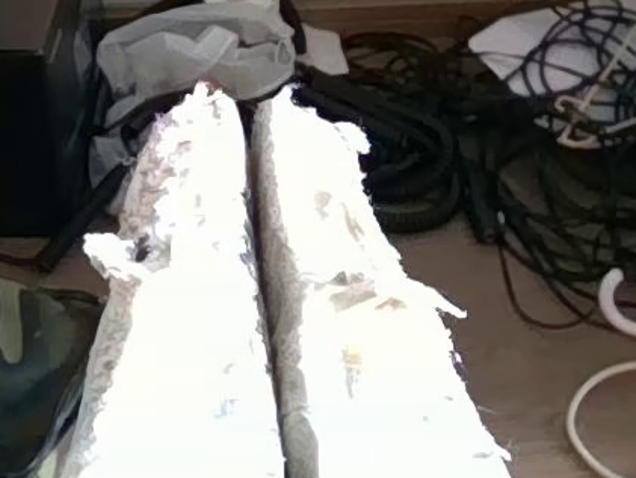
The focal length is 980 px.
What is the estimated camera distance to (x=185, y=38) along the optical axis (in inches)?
44.68

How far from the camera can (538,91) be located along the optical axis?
1.212m

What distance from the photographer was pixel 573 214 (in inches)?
45.14

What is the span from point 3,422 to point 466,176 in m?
0.639

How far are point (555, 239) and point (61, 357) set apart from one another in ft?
1.938

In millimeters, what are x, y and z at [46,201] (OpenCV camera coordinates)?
(-302, -40, 1046)

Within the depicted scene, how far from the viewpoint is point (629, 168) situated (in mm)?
1171

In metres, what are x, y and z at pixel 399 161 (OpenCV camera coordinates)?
(0.087, -0.090, 1.152)

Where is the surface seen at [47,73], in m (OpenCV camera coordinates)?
(-0.272, -0.165, 0.943)

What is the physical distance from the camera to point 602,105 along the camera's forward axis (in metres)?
1.186

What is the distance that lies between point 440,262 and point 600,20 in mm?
433

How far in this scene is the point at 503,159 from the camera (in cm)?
120.7

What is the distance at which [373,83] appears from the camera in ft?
4.327

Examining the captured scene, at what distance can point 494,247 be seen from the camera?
1.113 metres

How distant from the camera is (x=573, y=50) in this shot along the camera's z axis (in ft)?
4.134
